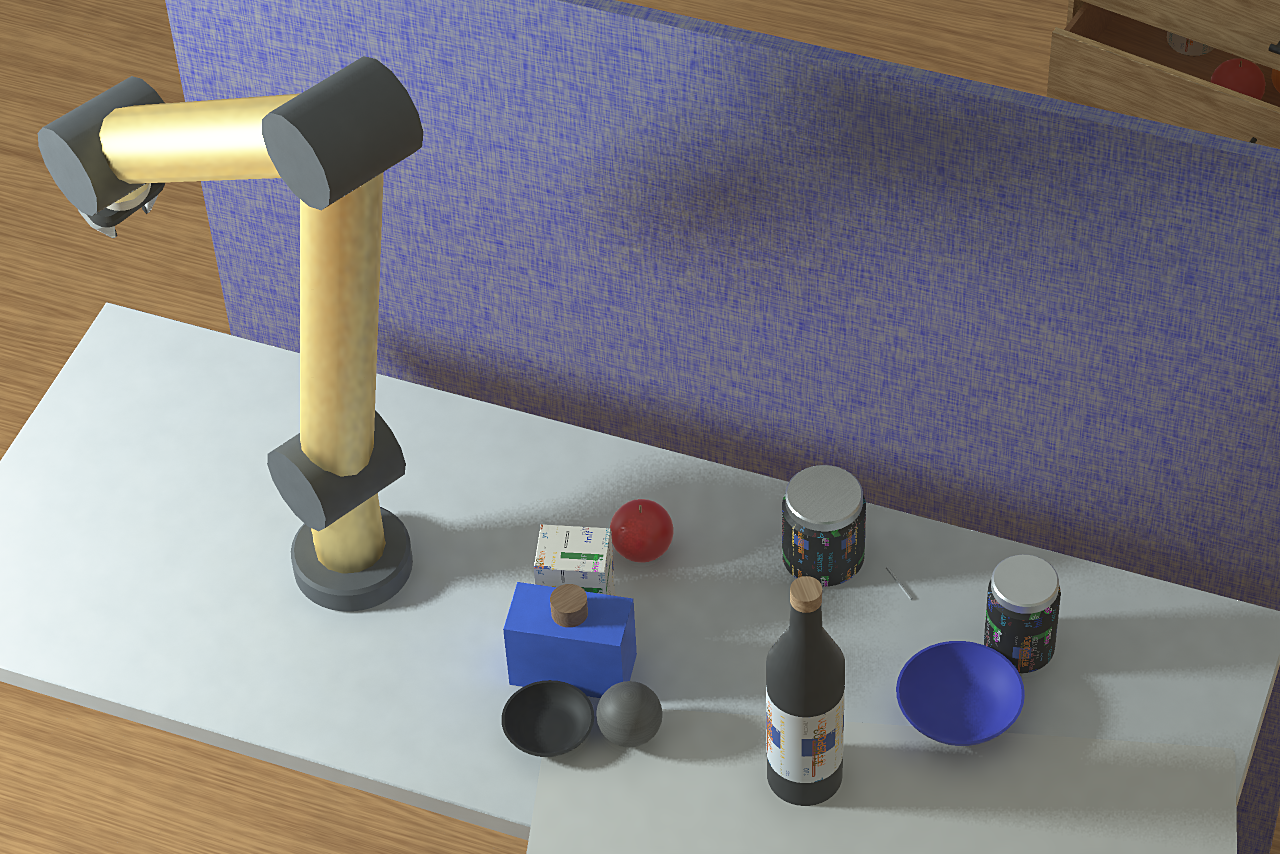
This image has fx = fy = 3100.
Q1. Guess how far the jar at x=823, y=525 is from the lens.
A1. 3.19 m.

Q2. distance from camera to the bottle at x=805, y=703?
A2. 2.96 m.

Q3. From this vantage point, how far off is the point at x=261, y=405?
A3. 3.47 m.

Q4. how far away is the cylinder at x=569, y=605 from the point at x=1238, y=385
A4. 0.80 m.

